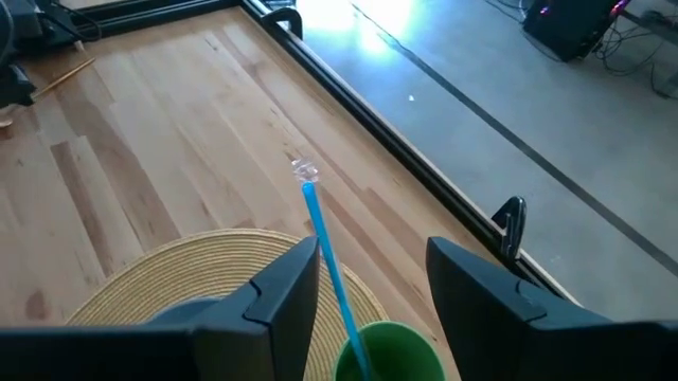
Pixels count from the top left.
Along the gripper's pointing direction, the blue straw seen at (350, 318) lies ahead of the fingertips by 4.0 inches.
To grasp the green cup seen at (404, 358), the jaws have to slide right.
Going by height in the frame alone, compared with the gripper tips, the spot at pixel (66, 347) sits lower.
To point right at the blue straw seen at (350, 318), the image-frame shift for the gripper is down.
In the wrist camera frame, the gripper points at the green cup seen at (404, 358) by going down.
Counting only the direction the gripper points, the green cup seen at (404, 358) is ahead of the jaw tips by 5.1 inches.
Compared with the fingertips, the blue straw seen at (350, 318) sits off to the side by 0.3 inches left.
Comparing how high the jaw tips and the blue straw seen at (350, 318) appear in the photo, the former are higher.
